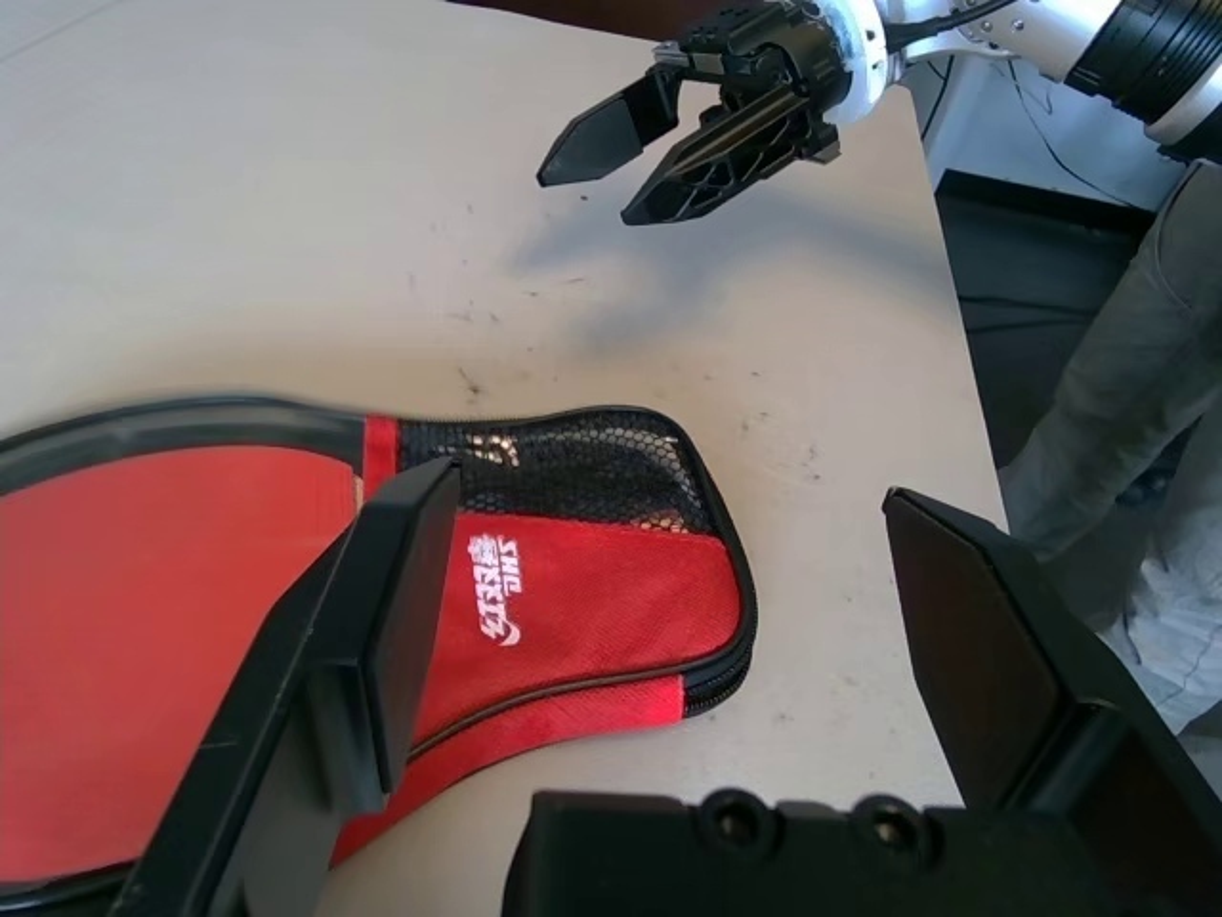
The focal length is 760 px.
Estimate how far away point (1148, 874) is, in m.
0.071
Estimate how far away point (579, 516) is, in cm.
26.7
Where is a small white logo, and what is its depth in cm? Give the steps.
Location: (493, 554)
Edge pixels: (475, 592), (523, 586)
Apparent size = √((523 - 475)² + (592 - 586)²) = 48 px
Physical size ≈ 1.5 cm
Distance from the camera = focal length · physical size / apparent size = 760 · 1.5 / 48 = 23.8 cm
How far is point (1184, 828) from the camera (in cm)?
6.8
